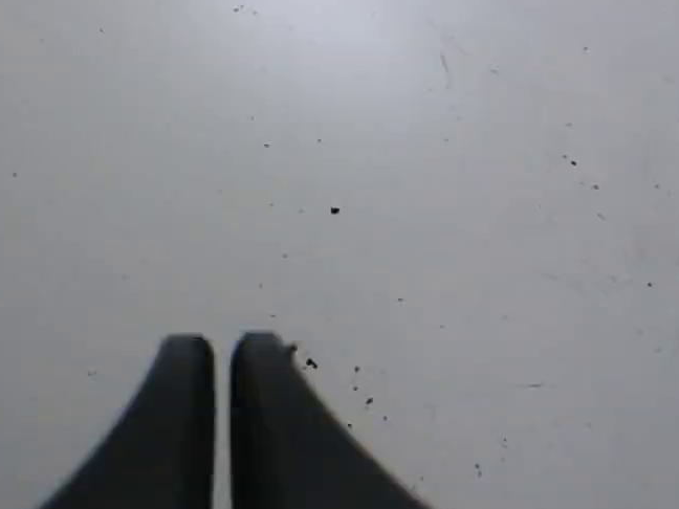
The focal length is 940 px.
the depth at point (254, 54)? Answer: 31.3 cm
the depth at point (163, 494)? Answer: 7.9 cm
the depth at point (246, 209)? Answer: 29.8 cm
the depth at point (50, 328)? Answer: 27.1 cm
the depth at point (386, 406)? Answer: 29.5 cm
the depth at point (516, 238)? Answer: 32.2 cm
